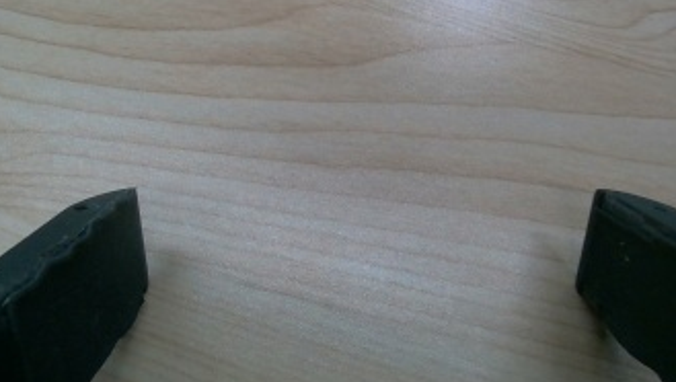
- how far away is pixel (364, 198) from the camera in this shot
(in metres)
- ~0.107 metres
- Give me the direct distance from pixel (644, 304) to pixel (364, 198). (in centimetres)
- ~5.7 centimetres
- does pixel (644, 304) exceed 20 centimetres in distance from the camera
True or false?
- false
